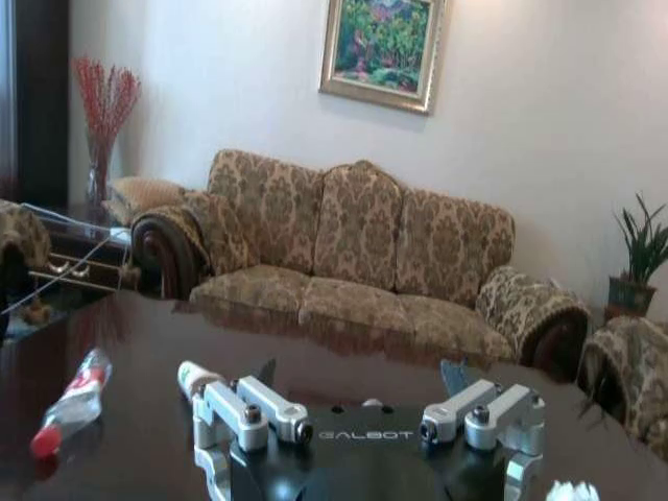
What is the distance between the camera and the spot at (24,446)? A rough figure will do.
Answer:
56 cm, roughly.
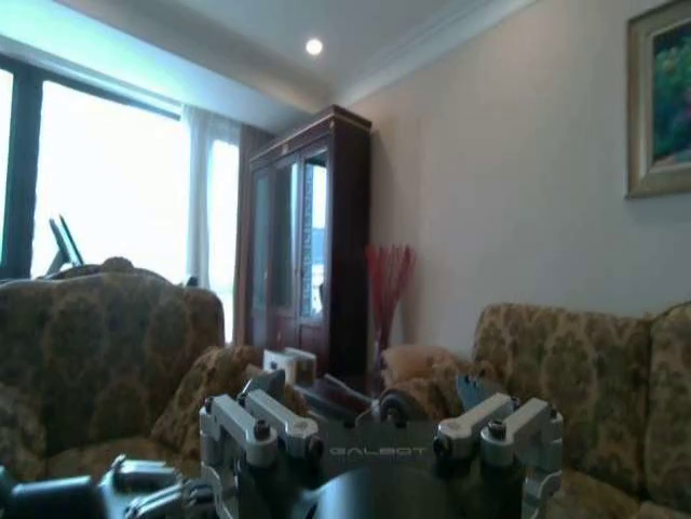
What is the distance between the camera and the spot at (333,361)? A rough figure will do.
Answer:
279 cm, roughly.
